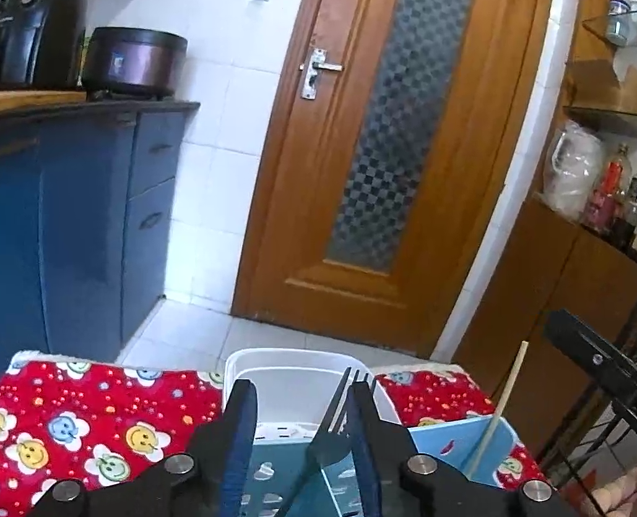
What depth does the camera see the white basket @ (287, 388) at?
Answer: ~13.0 in
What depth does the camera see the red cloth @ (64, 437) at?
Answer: ~9.7 in
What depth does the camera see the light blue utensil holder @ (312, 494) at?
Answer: ~6.9 in
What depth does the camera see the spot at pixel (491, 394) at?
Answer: ~43.0 in
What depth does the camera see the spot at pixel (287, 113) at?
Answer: ~47.6 in
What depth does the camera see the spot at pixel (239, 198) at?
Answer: ~52.9 in
